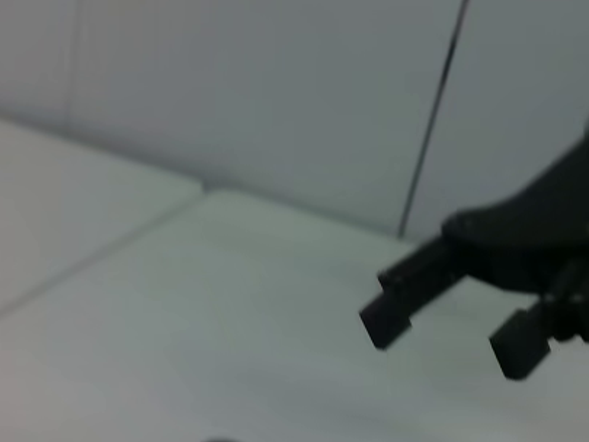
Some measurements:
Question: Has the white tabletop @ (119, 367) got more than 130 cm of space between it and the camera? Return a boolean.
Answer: False

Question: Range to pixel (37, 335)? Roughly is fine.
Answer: Roughly 0.60 m

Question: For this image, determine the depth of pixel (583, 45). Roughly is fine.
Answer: Roughly 0.78 m

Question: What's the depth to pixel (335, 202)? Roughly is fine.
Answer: Roughly 0.89 m

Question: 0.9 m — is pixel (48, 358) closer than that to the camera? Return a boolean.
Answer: True

